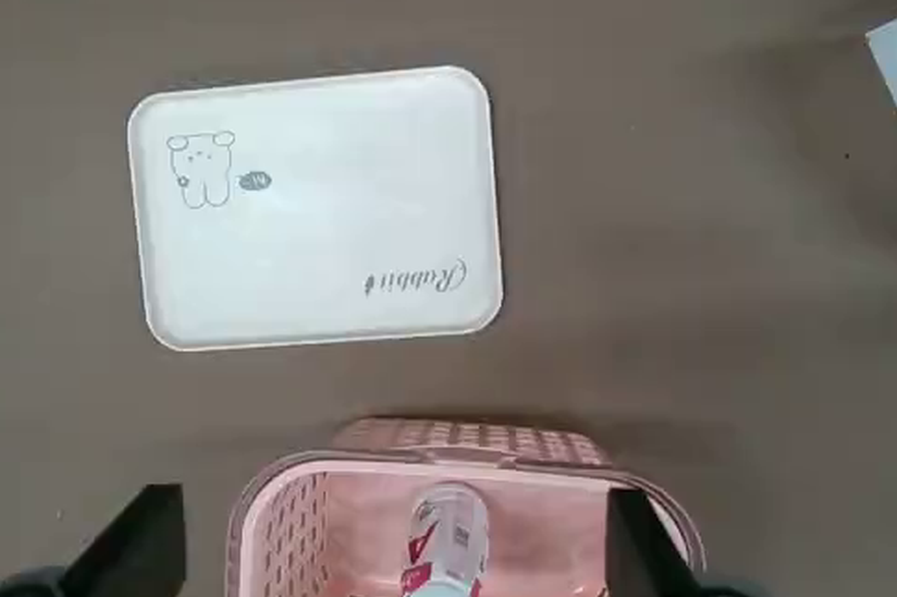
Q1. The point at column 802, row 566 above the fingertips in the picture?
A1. No.

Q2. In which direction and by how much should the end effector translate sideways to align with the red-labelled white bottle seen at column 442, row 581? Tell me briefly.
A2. 0.7 centimeters to the right, approximately.

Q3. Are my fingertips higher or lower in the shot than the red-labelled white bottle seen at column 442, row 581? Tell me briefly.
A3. The fingertips are higher in the shot.

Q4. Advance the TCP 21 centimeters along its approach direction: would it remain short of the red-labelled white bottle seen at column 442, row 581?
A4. Yes.

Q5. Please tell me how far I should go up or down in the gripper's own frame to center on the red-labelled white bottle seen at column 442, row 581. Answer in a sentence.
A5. You'd move 18.7 centimeters down.

